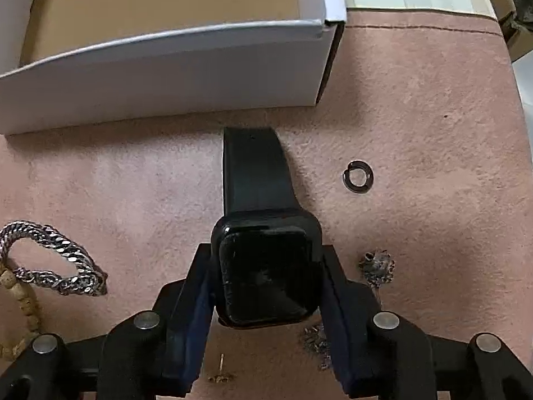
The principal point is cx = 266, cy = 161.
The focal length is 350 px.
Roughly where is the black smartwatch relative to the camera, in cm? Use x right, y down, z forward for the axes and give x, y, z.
(0.0, 2.2, 9.9)

